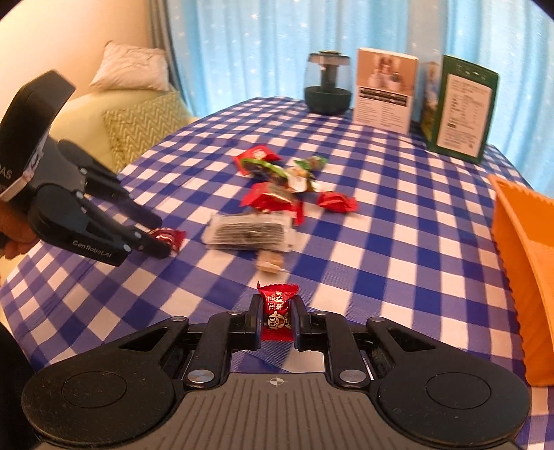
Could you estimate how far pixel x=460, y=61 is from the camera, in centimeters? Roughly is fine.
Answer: Roughly 29cm from the viewpoint.
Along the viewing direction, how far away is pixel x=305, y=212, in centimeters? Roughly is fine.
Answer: Estimated at 29cm.
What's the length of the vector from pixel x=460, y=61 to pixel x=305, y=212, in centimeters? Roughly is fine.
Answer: Around 41cm.
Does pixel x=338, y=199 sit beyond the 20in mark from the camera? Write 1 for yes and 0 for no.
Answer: 0
